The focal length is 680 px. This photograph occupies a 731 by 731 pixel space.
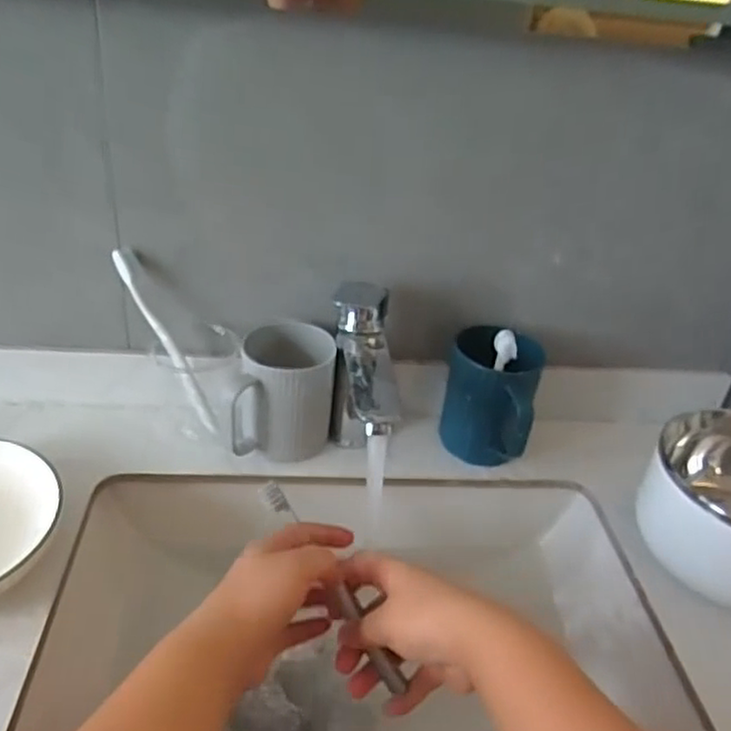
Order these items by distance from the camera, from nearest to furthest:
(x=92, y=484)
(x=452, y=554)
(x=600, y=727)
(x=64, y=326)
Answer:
(x=600, y=727) < (x=92, y=484) < (x=64, y=326) < (x=452, y=554)

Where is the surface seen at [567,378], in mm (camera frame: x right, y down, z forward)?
(208, 13, 703)

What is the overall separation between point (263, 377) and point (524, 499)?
0.326 m

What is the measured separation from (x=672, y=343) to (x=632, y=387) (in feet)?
0.197

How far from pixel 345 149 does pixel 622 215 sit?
277 millimetres

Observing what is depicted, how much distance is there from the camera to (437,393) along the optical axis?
671 mm

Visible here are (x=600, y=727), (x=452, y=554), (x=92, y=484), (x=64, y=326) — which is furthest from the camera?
(x=452, y=554)

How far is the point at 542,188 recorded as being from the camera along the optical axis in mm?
649

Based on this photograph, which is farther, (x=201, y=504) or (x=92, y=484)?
(x=201, y=504)

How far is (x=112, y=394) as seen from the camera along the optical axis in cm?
67.6

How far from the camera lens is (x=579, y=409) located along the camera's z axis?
71.0cm

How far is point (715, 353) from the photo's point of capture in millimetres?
712

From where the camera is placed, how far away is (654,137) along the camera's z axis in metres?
0.601

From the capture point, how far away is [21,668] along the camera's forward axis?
1.409ft

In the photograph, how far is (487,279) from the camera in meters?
0.686

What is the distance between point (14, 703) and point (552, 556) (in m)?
0.448

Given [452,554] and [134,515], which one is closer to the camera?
[134,515]

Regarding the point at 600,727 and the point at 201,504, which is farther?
the point at 201,504

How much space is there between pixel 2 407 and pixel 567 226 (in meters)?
0.573

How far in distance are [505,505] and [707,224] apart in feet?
1.133

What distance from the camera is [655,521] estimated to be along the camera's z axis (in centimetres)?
53.4

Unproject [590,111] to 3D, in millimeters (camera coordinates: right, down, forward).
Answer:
(202, -227, 610)

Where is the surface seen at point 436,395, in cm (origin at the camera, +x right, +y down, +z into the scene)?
(7.0, 3.0, 67.1)
